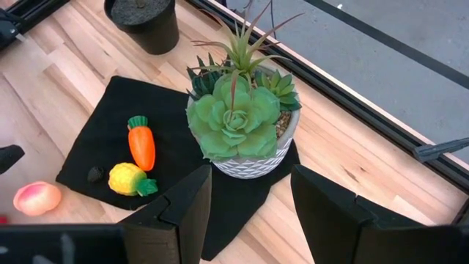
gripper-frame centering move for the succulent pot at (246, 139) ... right: 0.3 cm; down: 3.6 cm
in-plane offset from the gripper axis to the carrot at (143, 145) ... left: 15.4 cm; down: 9.4 cm
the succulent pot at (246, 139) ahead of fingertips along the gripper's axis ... 13.2 cm
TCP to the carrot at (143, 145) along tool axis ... 25.3 cm
